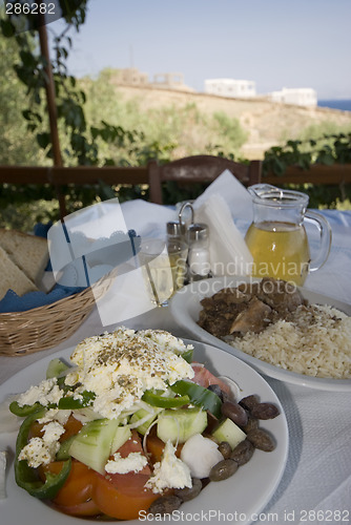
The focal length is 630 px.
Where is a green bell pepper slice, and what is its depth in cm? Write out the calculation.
Pixel: (31, 473)
Opposite edges: (23, 421), (46, 499)
Apparent size = sqrt((46 - 23)^2 + (499 - 421)^2) = 81 px
Real size: about 6.8 cm
Distance = focal length * real size / apparent size = 630 * 6.8 / 81 = 52.9 cm
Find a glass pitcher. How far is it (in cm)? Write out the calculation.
Pixel: (284, 234)
Opposite edges: (268, 184), (300, 285)
Apparent size = sqrt((300 - 268)^2 + (285 - 184)^2) = 106 px
Real size: about 14.8 cm
Distance = focal length * real size / apparent size = 630 * 14.8 / 106 = 88.0 cm
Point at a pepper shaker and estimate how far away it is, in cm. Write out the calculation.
Pixel: (199, 252)
Opposite edges: (198, 223), (199, 279)
Apparent size = sqrt((199 - 198)^2 + (279 - 223)^2) = 56 px
Real size: about 8.1 cm
Distance = focal length * real size / apparent size = 630 * 8.1 / 56 = 91.1 cm
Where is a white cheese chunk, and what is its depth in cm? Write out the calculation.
Pixel: (125, 369)
Opposite edges: (65, 378), (183, 359)
Apparent size = sqrt((183 - 65)^2 + (378 - 359)^2) = 120 px
Real size: about 10.8 cm
Distance = focal length * real size / apparent size = 630 * 10.8 / 120 = 56.7 cm
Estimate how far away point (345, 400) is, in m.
0.651
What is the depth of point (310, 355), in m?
0.669
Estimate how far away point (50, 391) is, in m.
0.594
